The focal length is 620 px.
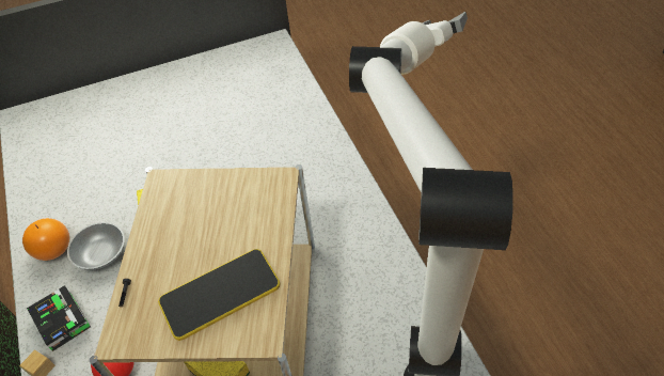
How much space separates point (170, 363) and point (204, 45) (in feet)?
2.683

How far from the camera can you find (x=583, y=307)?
194.2 centimetres

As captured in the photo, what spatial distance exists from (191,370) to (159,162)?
496mm

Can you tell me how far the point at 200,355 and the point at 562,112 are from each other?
6.767 feet

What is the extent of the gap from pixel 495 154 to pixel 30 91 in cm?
160.0

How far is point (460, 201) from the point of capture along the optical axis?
0.484 meters

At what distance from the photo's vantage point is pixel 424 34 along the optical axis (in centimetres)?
95.1

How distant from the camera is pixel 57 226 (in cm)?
117.3

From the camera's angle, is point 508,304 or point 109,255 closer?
point 109,255

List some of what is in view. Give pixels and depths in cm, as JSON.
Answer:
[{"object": "bowl", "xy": [96, 246], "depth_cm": 121.1}, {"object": "box", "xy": [58, 318], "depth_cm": 109.0}, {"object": "cube", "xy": [37, 365], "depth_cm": 103.7}, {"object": "phone", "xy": [218, 294], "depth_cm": 85.5}]

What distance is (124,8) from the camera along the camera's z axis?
1402mm

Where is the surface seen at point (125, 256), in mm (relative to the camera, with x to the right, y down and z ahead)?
(-296, 99, 914)

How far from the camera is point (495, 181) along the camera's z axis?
0.490m

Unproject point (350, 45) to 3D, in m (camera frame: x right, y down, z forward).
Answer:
(0.086, -0.650, 2.824)

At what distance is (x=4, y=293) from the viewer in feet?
6.983

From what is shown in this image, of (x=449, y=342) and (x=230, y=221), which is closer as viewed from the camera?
(x=449, y=342)

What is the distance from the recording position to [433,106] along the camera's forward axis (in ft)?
8.351
